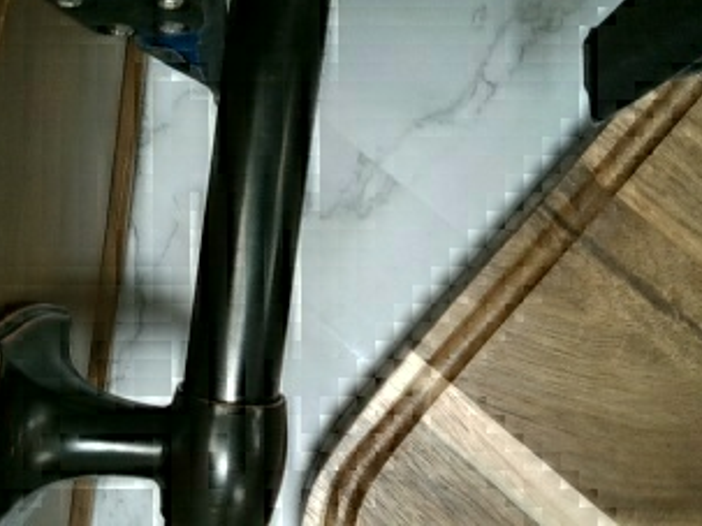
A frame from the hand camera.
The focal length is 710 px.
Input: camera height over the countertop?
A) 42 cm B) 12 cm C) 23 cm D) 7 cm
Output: C)
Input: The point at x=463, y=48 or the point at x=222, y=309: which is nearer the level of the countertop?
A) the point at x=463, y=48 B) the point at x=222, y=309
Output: A)
